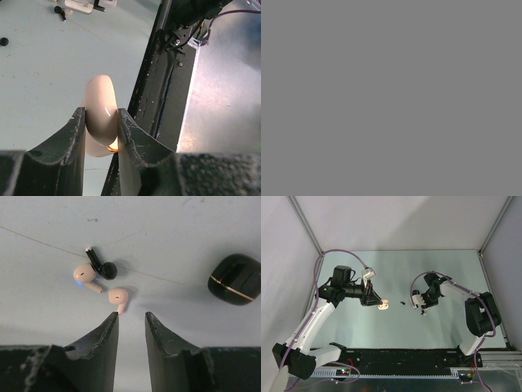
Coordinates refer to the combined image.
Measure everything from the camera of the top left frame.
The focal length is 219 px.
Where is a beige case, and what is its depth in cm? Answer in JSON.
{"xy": [100, 93], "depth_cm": 14.6}
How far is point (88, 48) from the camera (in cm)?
43.9
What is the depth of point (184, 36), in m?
0.55
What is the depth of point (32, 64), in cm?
38.3
